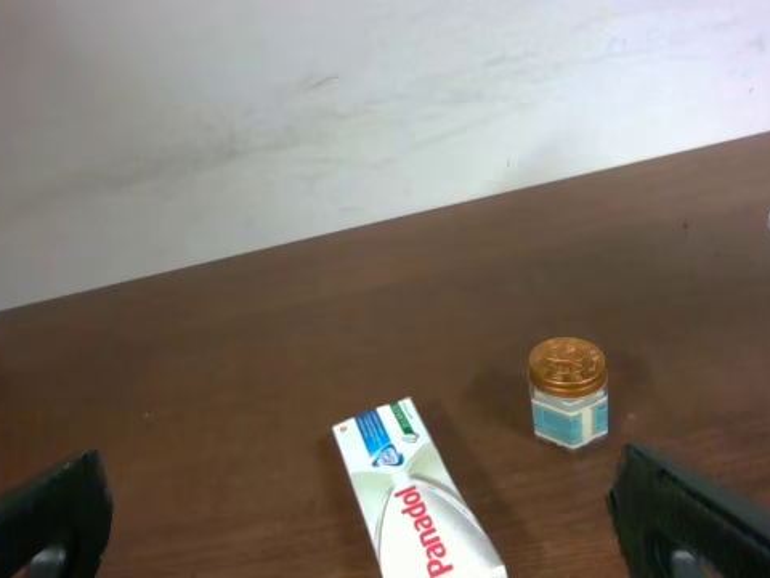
how far sideways is the small gold-lidded jar from the tool tip
(in centimeters) Answer: 10.7 right
how far sideways is the white Panadol box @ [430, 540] from the tool tip
(in centimeters) Answer: 3.0 right
How far does the arm still need to advance before the fingertips are even with the white Panadol box, in centimeters? Just the number. Answer: 9.0
